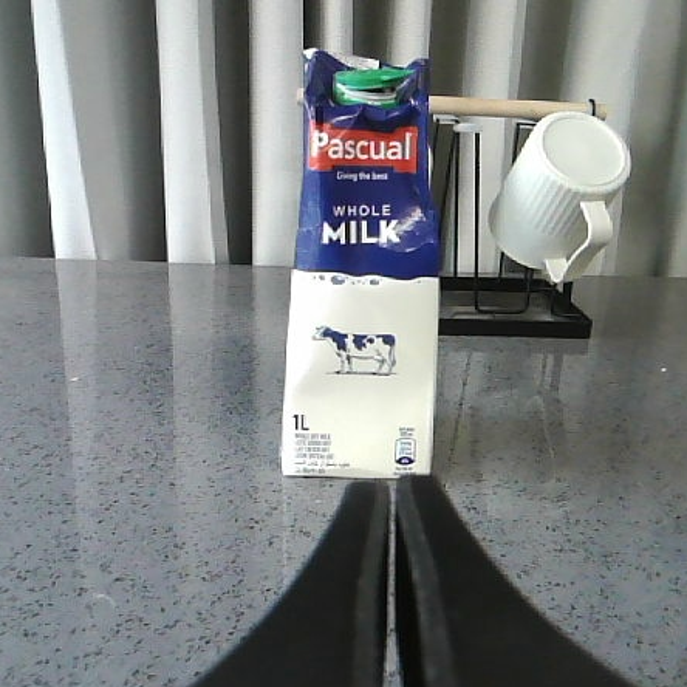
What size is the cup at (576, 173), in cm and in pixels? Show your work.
True span ~ 12.0 cm
Opposite edges: (527, 266), (604, 123)
Span in the image = sqrt((604 - 527)**2 + (266 - 123)**2) = 162 px
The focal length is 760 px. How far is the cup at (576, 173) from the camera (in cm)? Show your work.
Distance from the camera = focal length * true span / span in the image = 760 * 12.0 / 162 = 56.3 cm
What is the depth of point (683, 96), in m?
0.77
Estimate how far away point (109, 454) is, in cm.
39.2
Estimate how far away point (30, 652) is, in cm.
26.3
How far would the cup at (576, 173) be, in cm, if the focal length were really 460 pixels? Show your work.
Distance from the camera = focal length * true span / span in the image = 460 * 12.0 / 162 = 34.1 cm
